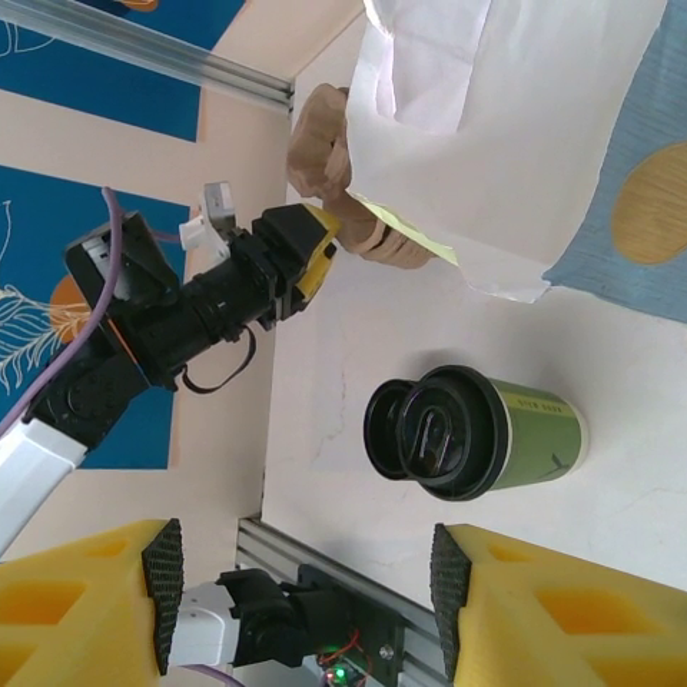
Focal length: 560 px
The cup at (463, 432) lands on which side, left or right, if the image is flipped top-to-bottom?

right

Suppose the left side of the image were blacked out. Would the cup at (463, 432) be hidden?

no

